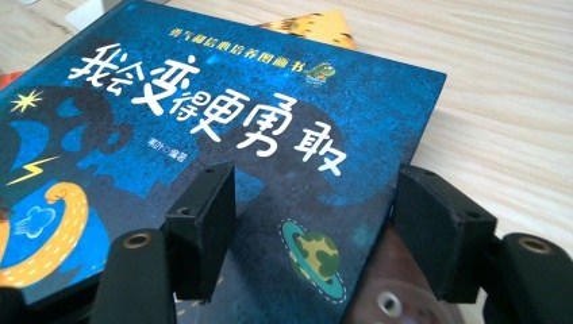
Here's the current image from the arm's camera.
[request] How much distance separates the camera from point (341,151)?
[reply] The camera is 0.111 m from point (341,151).
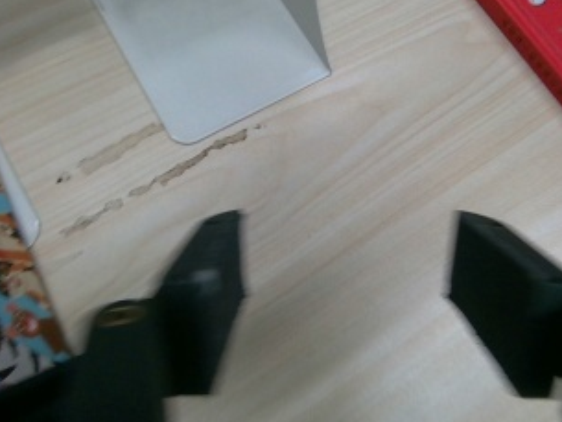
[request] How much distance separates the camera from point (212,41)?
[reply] The camera is 0.208 m from point (212,41).
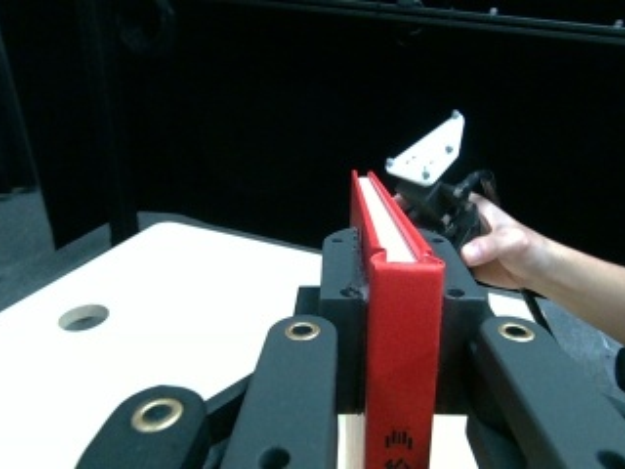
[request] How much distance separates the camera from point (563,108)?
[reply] The camera is 1.125 m from point (563,108).
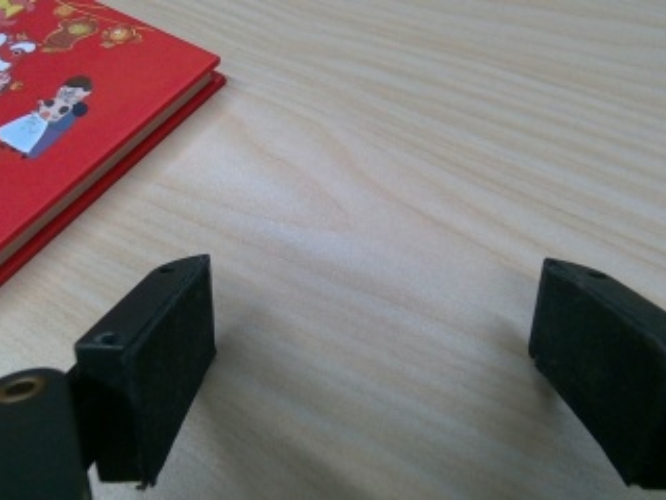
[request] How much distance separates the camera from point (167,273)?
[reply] The camera is 0.078 m from point (167,273).
